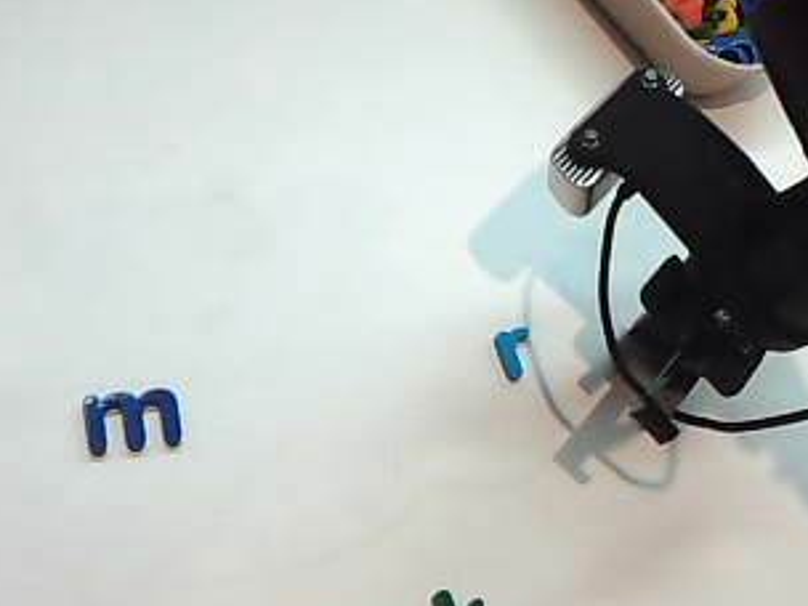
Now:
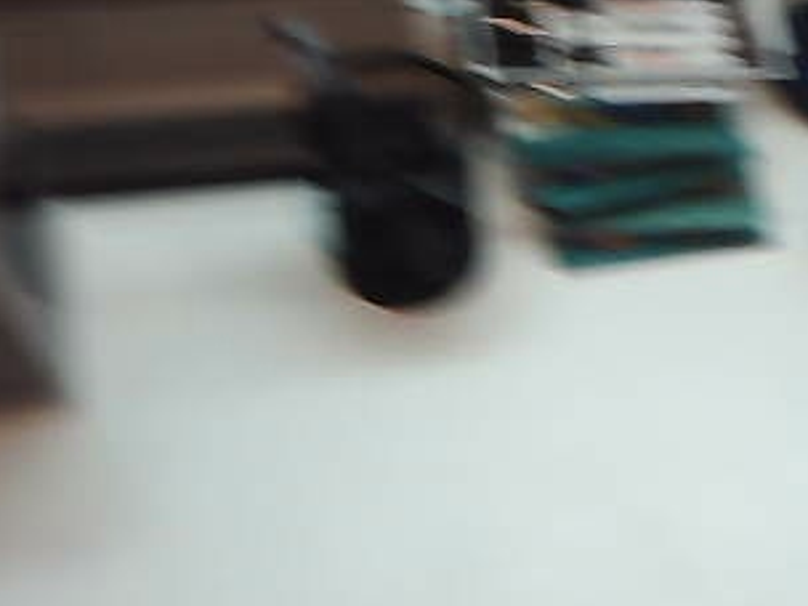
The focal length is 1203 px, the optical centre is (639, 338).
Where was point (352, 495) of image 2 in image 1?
out of view
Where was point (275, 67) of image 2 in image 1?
out of view
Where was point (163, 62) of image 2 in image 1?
out of view
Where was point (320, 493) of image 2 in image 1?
out of view
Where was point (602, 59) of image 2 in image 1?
out of view
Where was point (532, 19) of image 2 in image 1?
out of view
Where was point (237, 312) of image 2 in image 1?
out of view
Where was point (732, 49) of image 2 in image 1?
out of view
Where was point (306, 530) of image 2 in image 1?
out of view
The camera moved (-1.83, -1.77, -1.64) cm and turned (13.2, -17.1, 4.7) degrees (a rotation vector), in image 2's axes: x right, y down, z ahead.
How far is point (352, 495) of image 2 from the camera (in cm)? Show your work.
Same point in image 1: out of view, so can't triangulate
Depth ≈ 57.3 cm
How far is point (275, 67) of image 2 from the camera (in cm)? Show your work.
Same point in image 1: out of view, so can't triangulate
Depth ≈ 73.8 cm
